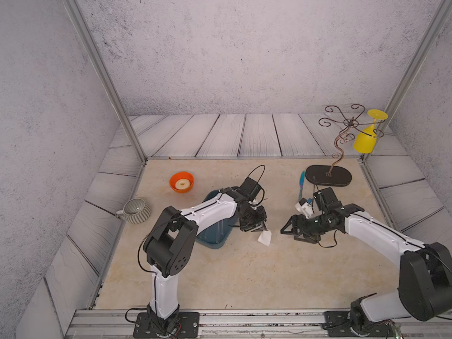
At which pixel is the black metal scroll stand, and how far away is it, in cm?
(334, 176), 112.9 cm
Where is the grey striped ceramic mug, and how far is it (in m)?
(131, 212), 1.008 m
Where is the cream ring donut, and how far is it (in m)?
(180, 184), 1.076 m
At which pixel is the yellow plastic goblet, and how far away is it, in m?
(365, 142), 0.988 m
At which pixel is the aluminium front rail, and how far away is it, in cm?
(262, 326), 75.6 cm
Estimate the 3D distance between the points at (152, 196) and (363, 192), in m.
0.979
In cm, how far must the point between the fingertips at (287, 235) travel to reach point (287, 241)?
10.6
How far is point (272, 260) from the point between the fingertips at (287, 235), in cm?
12.4
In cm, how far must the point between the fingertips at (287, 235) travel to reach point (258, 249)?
14.0
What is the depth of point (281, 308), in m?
0.781
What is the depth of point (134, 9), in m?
0.777
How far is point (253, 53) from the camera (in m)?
0.881
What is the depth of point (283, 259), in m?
0.890
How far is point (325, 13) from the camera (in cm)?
78.8
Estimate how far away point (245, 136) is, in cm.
118.0
